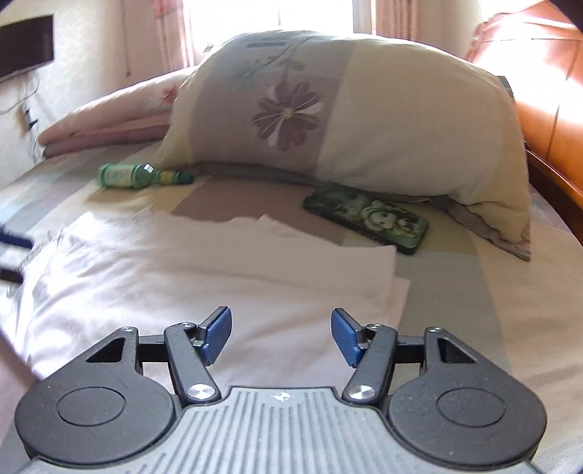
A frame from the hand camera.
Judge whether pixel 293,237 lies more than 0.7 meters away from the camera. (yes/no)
No.

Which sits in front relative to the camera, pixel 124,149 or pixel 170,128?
Pixel 170,128.

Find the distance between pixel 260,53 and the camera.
0.365 meters.

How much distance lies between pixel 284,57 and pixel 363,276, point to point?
0.348 meters.

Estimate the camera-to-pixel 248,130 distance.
0.383 meters.

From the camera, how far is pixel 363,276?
0.258 meters.

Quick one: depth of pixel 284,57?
0.349 meters.

